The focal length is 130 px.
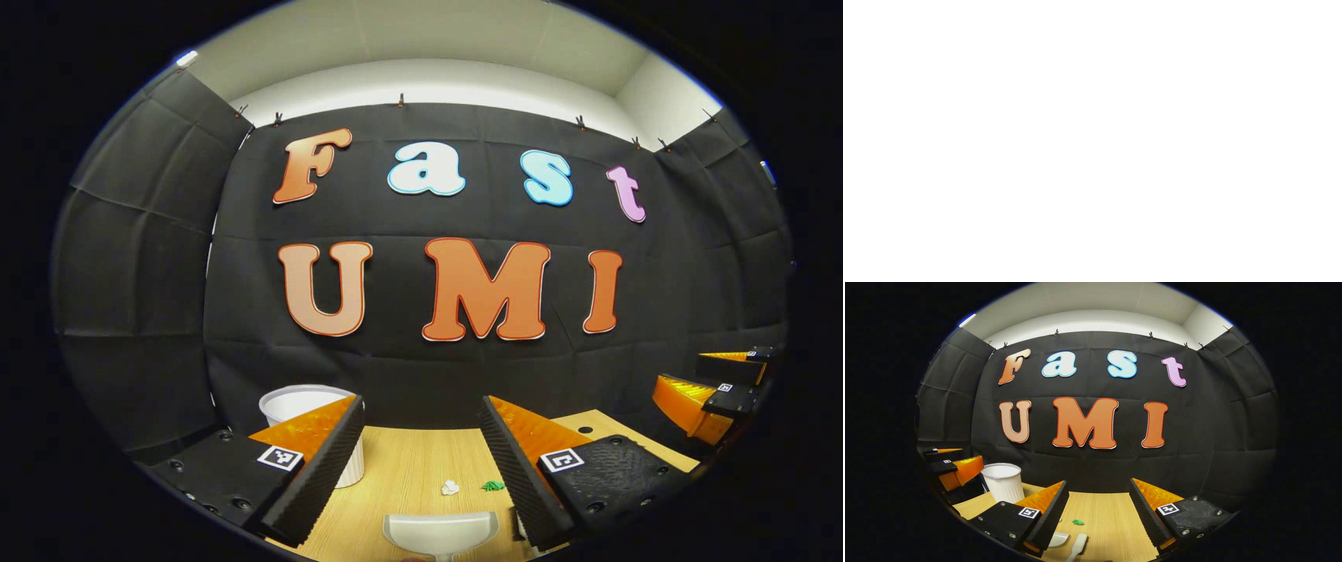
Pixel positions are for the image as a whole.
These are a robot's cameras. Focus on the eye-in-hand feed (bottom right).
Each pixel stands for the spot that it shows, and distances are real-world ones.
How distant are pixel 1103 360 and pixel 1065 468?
0.68m

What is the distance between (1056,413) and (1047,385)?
0.18m

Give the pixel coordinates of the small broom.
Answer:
(1078, 547)

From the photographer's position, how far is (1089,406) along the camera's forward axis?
0.57 meters

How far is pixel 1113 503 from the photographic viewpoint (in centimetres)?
52.3

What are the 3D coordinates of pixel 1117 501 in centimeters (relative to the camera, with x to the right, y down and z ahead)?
(12.1, 45.8, 53.0)

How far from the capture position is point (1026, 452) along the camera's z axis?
0.61 metres

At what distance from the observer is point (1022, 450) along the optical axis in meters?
0.62

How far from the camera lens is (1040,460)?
0.61 meters

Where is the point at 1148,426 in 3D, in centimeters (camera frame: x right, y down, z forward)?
(26.4, 0.8, 57.0)

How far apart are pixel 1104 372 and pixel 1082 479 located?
633 millimetres

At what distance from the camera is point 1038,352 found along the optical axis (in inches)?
23.38

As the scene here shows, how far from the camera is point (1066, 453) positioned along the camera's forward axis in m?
0.60

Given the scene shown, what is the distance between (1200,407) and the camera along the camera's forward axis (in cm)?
56.1

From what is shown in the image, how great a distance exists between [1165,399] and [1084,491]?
0.72 m
